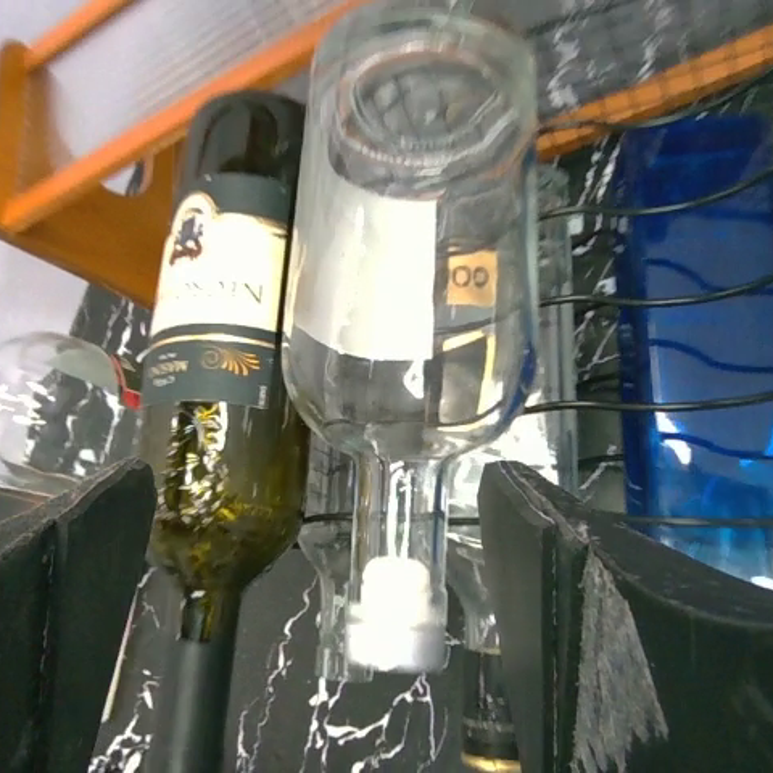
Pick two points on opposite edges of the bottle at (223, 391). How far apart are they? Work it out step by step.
True size ≈ 26.8 cm
Edge pixels: (223, 95), (223, 727)
Apparent size = 727 - 95 = 632 px
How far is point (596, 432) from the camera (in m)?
0.363
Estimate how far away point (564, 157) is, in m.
0.416
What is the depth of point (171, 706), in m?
0.263
